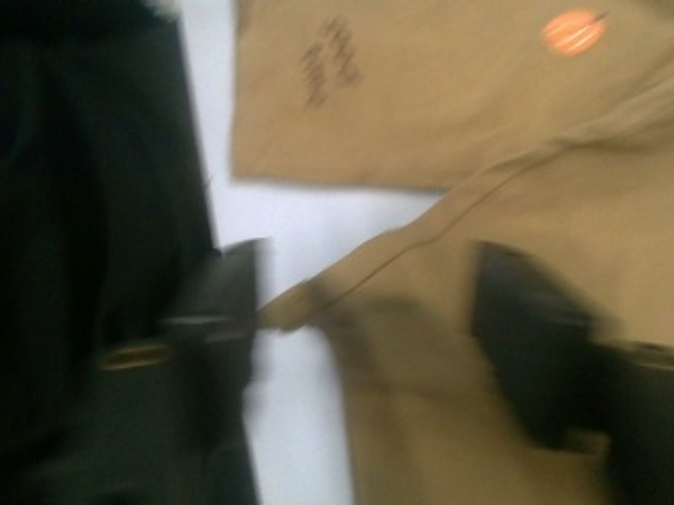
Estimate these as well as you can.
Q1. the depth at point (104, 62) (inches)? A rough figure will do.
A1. 10 in.

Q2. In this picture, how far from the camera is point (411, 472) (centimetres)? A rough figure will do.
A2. 16 cm.

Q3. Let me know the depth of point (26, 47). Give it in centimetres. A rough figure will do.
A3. 26 cm.

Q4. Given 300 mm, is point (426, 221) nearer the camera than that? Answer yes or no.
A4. Yes.

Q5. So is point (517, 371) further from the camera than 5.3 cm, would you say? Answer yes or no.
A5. Yes.

